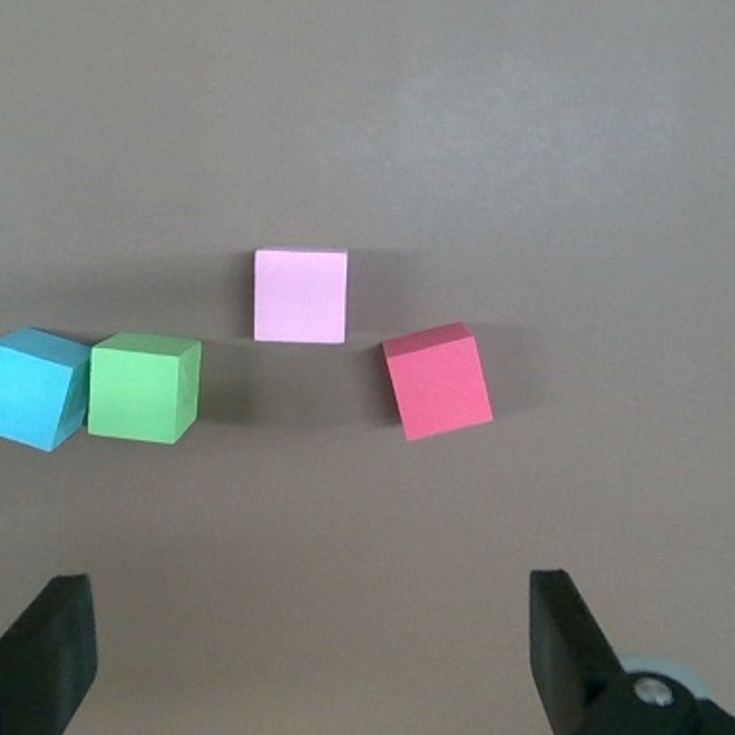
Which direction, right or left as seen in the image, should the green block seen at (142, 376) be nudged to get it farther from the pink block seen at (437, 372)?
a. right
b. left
b. left

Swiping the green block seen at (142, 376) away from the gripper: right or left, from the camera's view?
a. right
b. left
b. left

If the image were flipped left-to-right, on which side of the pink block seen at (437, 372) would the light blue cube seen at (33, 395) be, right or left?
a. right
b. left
a. right

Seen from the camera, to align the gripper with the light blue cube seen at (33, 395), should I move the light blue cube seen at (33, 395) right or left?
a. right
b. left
a. right

